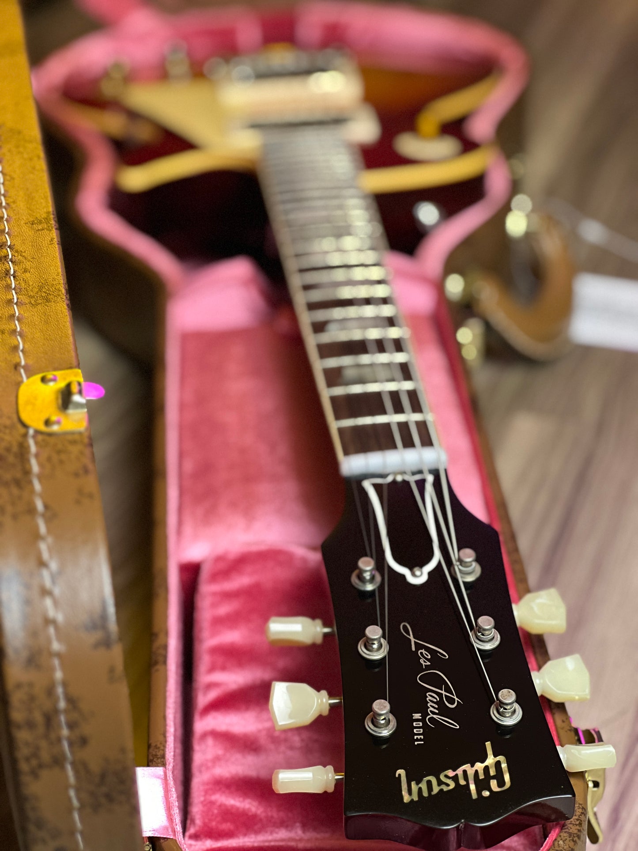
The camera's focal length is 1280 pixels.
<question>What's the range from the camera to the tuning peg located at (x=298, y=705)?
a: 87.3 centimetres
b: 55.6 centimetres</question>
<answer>b</answer>
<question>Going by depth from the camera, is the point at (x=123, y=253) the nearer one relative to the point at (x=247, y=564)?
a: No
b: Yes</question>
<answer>a</answer>
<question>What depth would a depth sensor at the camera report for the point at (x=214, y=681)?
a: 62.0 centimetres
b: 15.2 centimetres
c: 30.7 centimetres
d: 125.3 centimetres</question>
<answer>a</answer>
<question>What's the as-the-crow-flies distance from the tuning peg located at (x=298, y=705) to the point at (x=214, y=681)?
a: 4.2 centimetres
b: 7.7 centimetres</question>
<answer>b</answer>
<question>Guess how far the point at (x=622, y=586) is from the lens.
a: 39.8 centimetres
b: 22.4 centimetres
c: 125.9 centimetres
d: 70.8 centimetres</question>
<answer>d</answer>
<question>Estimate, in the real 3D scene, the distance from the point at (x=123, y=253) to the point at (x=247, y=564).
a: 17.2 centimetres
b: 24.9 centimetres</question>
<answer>b</answer>
